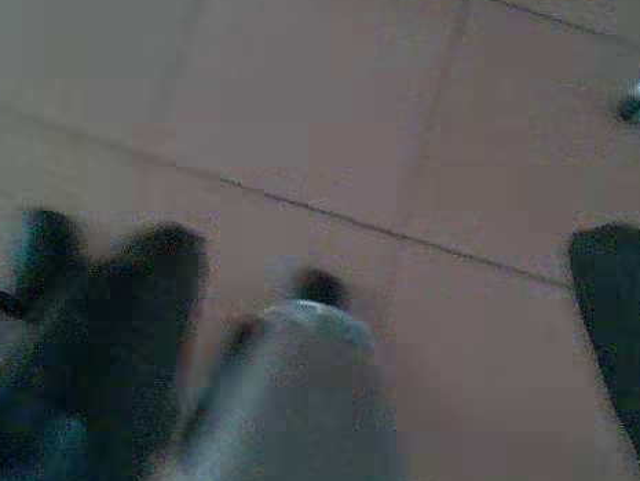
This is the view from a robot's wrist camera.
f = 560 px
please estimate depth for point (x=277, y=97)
65.6 centimetres
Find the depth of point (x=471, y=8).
65.8 centimetres
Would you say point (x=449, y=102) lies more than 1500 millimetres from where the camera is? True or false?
false
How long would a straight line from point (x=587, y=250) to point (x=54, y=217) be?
65.4 centimetres
